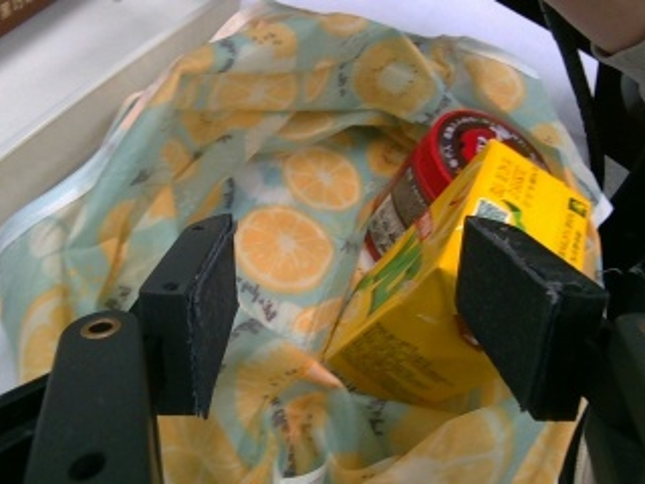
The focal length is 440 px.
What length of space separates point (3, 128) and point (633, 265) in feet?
1.55

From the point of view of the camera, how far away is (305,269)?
8.81 inches

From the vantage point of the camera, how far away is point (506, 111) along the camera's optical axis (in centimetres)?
22.6

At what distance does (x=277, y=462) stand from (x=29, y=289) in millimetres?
89

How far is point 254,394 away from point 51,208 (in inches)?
3.44

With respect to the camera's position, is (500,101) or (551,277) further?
(500,101)

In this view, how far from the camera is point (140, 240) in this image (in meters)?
0.14

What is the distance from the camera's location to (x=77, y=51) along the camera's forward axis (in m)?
0.25

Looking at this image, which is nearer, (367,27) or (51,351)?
(51,351)

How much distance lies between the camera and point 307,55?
193 millimetres

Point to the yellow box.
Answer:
(442, 293)

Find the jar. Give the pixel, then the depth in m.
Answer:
(442,152), 0.193 m

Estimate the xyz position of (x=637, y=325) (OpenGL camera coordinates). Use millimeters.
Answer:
(48, -13, -68)

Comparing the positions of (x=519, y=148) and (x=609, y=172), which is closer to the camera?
(x=519, y=148)

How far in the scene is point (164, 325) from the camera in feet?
0.22

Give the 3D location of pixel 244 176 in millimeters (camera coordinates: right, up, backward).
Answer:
(-43, 36, -241)

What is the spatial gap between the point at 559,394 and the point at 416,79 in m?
0.20

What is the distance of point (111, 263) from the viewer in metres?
0.14

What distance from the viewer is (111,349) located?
0.06 metres
